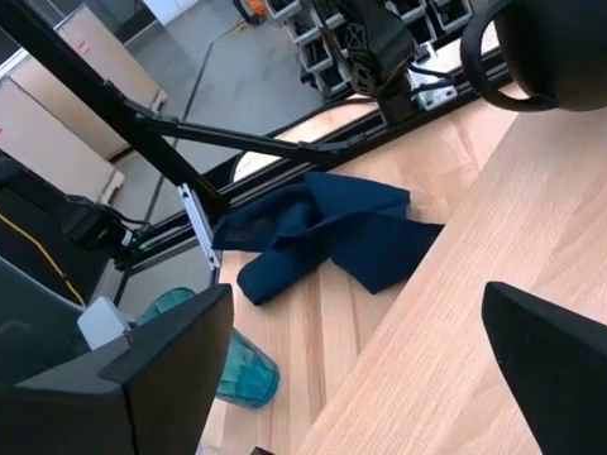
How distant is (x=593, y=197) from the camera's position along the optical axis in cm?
25.5

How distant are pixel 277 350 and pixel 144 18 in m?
6.479

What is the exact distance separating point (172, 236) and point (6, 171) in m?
0.283

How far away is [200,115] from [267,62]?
2.526 ft

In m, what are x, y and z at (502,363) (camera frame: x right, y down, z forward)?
(0.047, 0.032, 0.095)

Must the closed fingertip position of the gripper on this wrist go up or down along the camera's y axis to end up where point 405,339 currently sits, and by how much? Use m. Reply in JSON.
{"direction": "down", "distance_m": 0.055}

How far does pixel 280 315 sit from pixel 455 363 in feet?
1.088

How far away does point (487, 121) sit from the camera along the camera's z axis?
21.77 inches

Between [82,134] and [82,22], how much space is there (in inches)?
45.48

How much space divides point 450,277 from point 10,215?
2.618 m

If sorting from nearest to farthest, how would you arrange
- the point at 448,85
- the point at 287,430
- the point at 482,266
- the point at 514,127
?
the point at 482,266
the point at 514,127
the point at 287,430
the point at 448,85

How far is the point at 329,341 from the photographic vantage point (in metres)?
0.477

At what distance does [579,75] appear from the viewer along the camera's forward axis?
0.780 ft

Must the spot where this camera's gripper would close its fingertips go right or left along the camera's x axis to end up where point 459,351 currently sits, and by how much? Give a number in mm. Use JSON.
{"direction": "right", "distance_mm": 80}

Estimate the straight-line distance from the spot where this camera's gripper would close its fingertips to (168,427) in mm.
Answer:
55

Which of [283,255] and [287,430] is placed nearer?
[287,430]

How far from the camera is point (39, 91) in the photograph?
3.331 metres

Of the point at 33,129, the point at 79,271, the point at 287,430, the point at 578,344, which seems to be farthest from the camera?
the point at 33,129

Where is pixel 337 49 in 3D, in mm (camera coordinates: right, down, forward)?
(188, -988, 2279)

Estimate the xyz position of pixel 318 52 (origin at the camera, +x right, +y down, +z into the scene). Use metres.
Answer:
(0.085, -1.013, 2.374)

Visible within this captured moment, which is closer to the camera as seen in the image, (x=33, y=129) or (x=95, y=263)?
(x=95, y=263)

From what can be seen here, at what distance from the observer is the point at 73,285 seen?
244.5 centimetres

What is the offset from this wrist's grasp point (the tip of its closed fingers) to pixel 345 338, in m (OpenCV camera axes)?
(0.035, 0.108, 0.360)

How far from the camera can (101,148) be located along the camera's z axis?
3692mm

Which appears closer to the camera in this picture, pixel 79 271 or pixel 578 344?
pixel 578 344

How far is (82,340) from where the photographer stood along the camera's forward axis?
1.274m

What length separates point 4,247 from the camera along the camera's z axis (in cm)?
218.4
